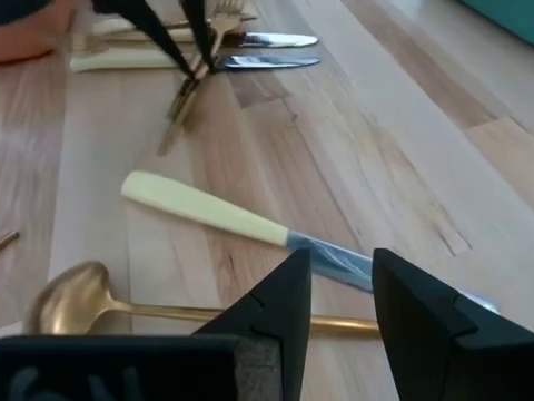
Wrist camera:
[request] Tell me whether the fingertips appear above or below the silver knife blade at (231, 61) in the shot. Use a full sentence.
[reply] The fingertips appear below the silver knife blade at (231, 61) in the shot.
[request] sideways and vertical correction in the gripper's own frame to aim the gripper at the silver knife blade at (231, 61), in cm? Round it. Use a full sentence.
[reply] Aligning the claw with the silver knife blade at (231, 61) in the gripper's frame takes 8 cm left and 6 cm up.
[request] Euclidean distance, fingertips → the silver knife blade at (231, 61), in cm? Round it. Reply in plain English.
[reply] Straight-line range from the fingertips to the silver knife blade at (231, 61): 26 cm.
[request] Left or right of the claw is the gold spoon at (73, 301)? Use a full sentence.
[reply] From the hand's current position, the gold spoon at (73, 301) is to the left.
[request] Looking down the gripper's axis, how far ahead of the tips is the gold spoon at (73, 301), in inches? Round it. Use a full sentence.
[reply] Looking down the gripper's axis, the fingertips are behind the gold spoon at (73, 301) by 2 in.
